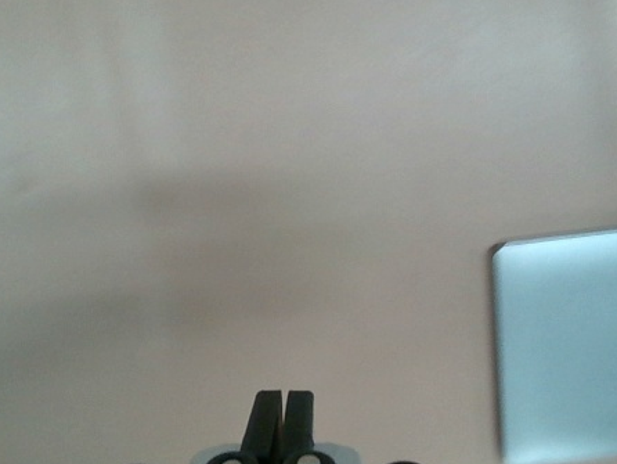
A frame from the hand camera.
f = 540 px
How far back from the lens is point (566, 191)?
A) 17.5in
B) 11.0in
A) 17.5in
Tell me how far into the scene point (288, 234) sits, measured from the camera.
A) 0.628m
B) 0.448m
B) 0.448m
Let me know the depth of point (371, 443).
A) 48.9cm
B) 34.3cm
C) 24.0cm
A) 48.9cm
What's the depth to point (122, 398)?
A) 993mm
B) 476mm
B) 476mm
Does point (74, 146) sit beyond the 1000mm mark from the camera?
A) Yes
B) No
B) No
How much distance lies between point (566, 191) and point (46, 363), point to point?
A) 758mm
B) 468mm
B) 468mm
